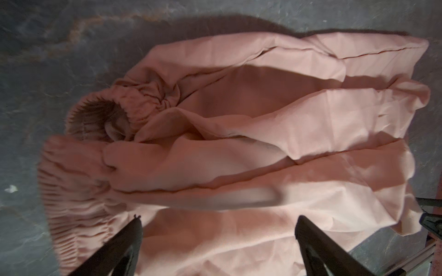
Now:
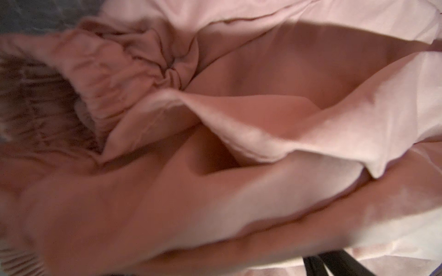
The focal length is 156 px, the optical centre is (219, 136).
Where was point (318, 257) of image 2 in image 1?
on the gripper
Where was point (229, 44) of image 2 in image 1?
[197, 86]
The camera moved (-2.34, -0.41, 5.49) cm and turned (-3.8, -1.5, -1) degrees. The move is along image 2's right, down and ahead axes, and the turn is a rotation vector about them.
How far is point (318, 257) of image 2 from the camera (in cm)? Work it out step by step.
In image 1: it moves with the camera, so can't triangulate
Depth ≈ 7.7 cm
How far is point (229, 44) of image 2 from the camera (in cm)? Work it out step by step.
In image 1: (197, 86)
Lens distortion: small, but non-square pixels can throw off triangulation
Depth ≈ 9.7 cm
